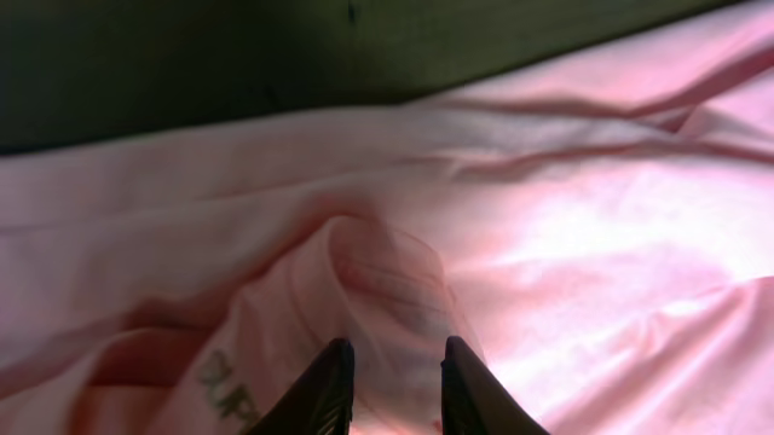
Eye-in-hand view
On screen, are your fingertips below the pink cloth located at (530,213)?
yes
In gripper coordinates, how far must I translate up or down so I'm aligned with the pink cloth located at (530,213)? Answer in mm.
20 up
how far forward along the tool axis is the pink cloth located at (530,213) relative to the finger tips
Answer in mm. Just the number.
39
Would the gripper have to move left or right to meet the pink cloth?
right
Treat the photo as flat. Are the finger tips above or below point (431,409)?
above
